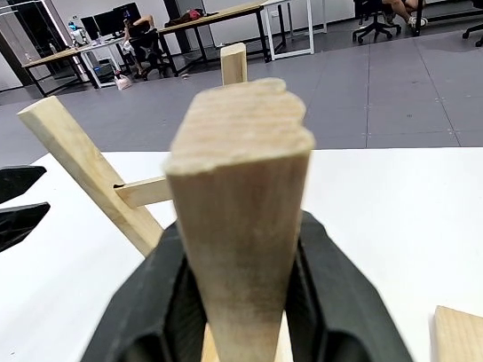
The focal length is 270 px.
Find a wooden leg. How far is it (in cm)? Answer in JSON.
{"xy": [236, 172], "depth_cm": 5.2}
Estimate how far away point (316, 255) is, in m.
0.064
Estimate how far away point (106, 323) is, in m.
0.055
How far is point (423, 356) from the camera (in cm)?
21.5
